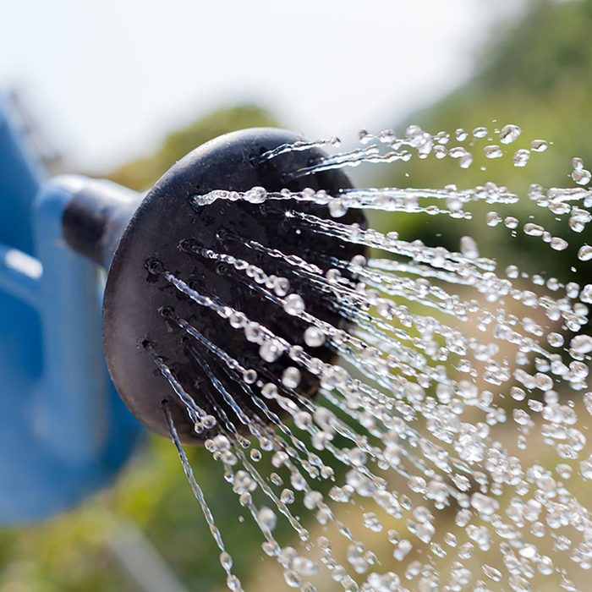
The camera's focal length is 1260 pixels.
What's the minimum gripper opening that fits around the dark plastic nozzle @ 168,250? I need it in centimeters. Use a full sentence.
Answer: In reality, the dark plastic nozzle @ 168,250 is 8.3 cm wide.
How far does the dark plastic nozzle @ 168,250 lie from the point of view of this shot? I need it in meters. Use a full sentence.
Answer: The camera is separated from the dark plastic nozzle @ 168,250 by 0.320 m.
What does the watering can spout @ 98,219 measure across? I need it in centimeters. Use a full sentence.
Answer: The watering can spout @ 98,219 is approximately 2.3 cm in width.
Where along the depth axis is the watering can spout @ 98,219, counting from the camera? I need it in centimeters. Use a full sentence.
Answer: From the lens, the watering can spout @ 98,219 is about 36.9 cm away.
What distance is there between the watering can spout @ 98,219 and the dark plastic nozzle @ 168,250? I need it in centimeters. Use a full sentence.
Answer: The dark plastic nozzle @ 168,250 lies at a distance from the watering can spout @ 98,219 of about 5.6 cm.
